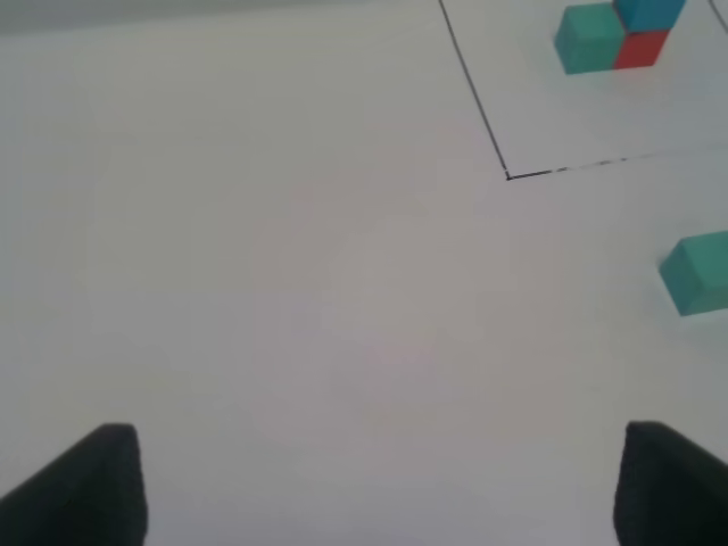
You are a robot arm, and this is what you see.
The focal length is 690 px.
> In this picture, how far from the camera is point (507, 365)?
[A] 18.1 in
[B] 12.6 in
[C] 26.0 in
[A]
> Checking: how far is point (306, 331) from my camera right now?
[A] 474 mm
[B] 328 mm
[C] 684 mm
[A]
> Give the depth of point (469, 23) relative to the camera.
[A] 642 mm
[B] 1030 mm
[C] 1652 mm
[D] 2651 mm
[A]
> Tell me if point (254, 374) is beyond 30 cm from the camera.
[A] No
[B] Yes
[B]
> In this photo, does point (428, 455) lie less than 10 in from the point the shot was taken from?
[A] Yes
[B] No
[B]
